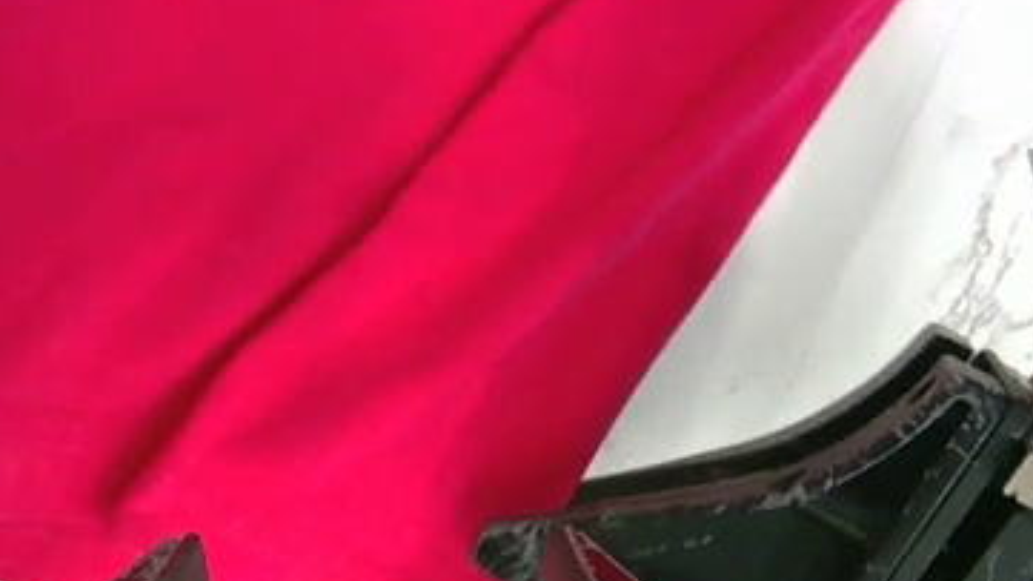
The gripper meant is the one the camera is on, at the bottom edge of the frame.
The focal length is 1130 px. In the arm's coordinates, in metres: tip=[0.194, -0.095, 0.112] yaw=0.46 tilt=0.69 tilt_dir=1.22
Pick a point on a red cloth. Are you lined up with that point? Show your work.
Red cloth: pixel (336, 87)
Going straight down, the gripper lands at: (109, 333)
Gap right in the picture ≈ 0.053 m
Gap up in the picture ≈ 0.045 m
Picture right, in the arm's axes = (cos(yaw), sin(yaw)) = (cos(0.46), sin(0.46)) = (0.896, 0.444)
Picture up, in the arm's axes = (-sin(yaw), cos(yaw)) = (-0.444, 0.896)
Move = gap right × picture right + gap up × picture up = 0.053 × (0.896, 0.444) + 0.045 × (-0.444, 0.896) = (0.028, 0.064) m
New position = tip + move = (0.194, -0.095) + (0.028, 0.064) = (0.222, -0.031) m
Length of the move = √(0.028² + 0.064²) = 0.070 m
Lined up (within 0.02 m)? 0.070 ≥ 0.02, so no
